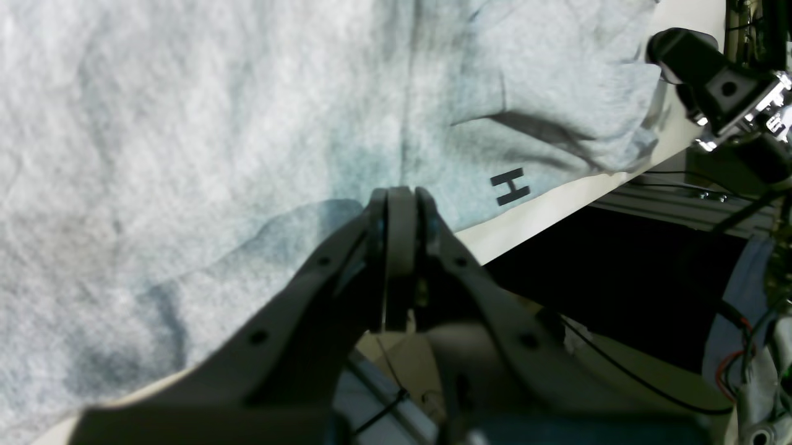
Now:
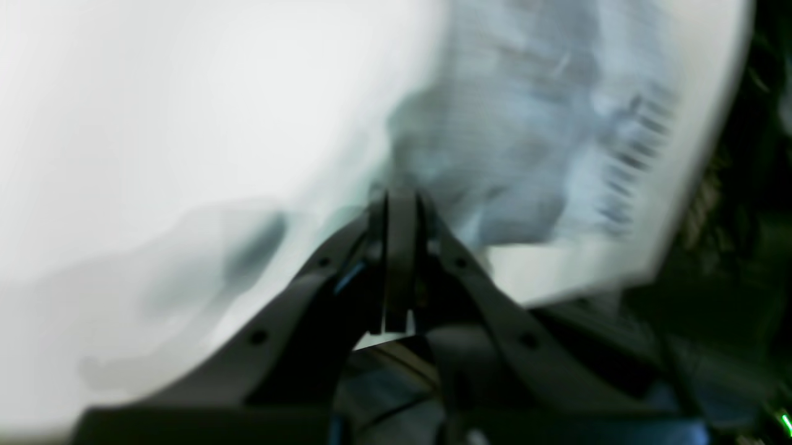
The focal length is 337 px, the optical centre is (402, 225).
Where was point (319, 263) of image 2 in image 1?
on the gripper
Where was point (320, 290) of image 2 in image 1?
on the gripper
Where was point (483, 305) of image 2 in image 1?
on the gripper
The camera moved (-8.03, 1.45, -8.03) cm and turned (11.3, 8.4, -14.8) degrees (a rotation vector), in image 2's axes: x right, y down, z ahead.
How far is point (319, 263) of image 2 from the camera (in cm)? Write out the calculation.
Same point in image 1: it moves with the camera, so can't triangulate
Estimated depth: about 8.8 cm
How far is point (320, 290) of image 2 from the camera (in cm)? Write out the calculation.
Same point in image 1: it moves with the camera, so can't triangulate
Estimated depth: about 7.8 cm
